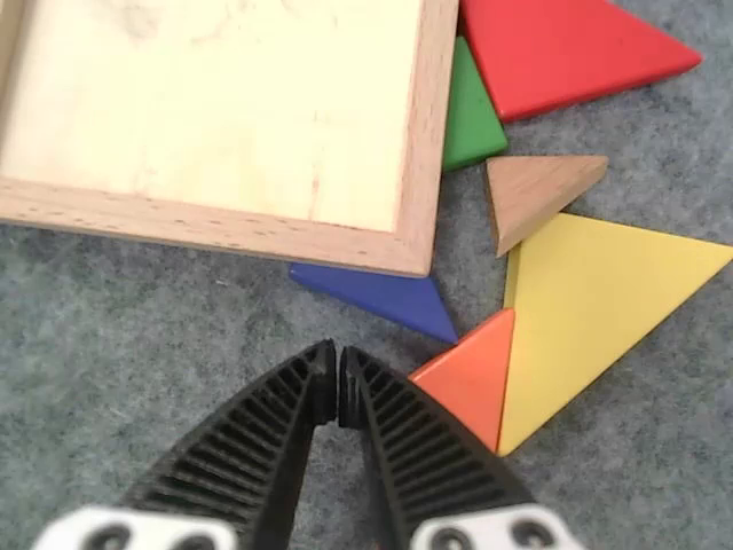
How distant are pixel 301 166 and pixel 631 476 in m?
0.13

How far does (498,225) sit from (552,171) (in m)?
0.02

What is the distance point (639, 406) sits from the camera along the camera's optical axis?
0.15 meters

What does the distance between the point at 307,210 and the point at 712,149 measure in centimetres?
12.7

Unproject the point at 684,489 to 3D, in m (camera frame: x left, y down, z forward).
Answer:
(-0.092, 0.063, 0.149)

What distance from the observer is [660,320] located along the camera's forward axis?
15.1cm

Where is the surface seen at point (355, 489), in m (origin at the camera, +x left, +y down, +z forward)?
(0.002, 0.059, 0.139)

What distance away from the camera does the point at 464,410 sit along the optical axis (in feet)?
0.47

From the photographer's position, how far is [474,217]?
0.15 metres

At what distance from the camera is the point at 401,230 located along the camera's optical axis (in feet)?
0.45

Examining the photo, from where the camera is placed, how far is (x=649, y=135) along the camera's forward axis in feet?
0.52

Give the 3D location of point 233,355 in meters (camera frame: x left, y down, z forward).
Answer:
(0.034, 0.023, 0.137)

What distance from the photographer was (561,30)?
0.512 feet

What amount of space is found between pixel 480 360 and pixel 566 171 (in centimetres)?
6.0

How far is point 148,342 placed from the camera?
0.441 ft

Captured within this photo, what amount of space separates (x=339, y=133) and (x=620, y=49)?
90mm

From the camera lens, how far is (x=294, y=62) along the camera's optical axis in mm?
145

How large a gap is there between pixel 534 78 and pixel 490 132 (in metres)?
0.02
